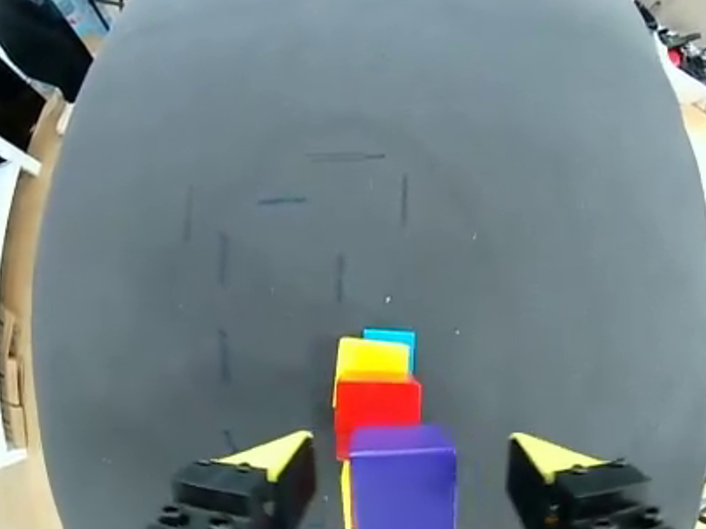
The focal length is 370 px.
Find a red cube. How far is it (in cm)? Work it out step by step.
Location: (367, 402)
Edge pixels: (335, 419), (419, 417)
Span in pixels = √((419 - 335)² + (419 - 417)²) = 84 px
Physical span ≈ 3.3 cm
Distance = focal length × physical span / span in pixels = 370 × 3.3 / 84 = 14.5 cm
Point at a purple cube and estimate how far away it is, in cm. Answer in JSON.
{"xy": [402, 466], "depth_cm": 9.2}
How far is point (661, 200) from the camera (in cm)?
29.4
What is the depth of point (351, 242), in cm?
24.8
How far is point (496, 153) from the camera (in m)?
0.27
